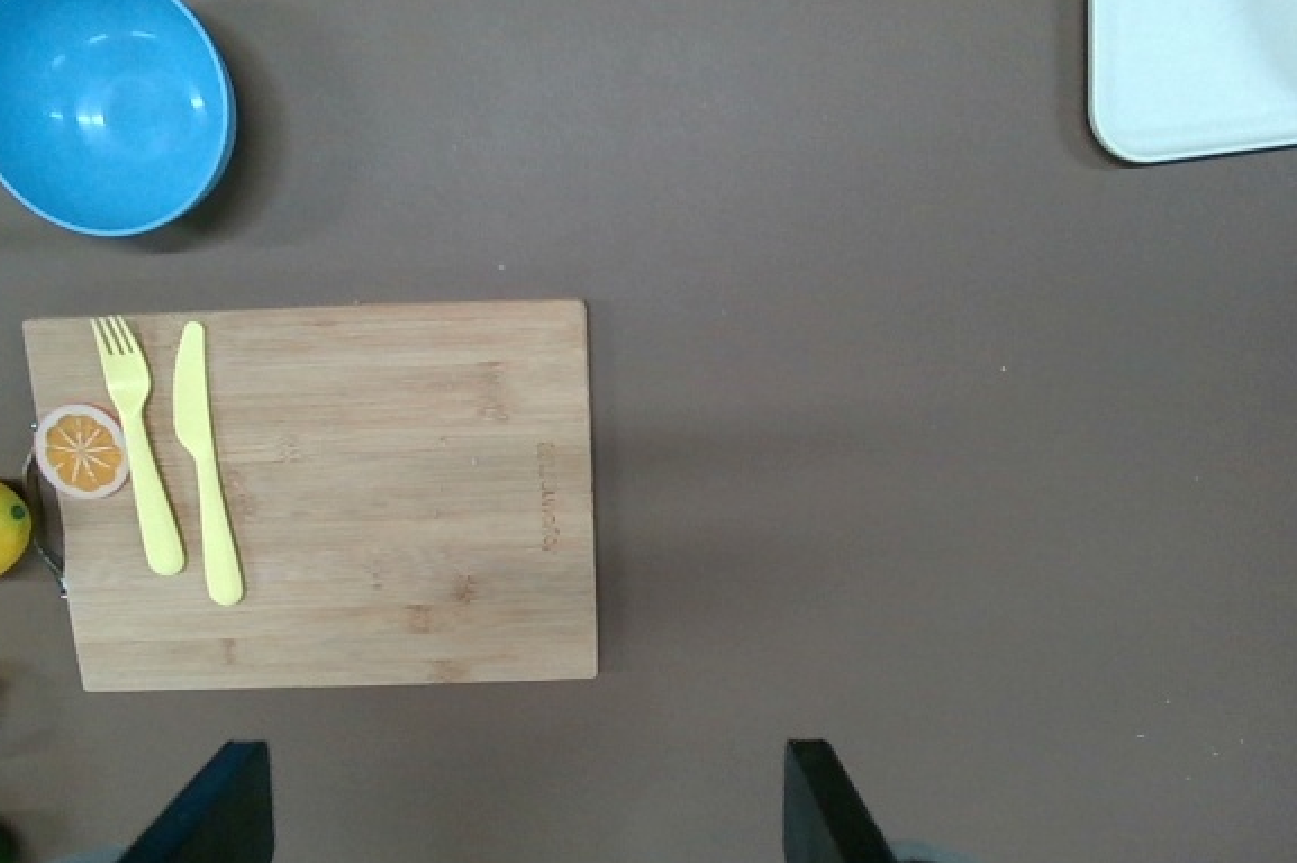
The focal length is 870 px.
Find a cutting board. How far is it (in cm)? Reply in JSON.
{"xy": [405, 443], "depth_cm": 52.4}
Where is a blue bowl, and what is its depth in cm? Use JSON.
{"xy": [95, 82], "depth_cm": 48.0}
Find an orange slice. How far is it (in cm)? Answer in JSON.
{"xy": [79, 455], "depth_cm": 52.1}
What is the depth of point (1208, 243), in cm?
51.3
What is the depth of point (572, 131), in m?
0.501
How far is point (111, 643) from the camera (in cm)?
55.1
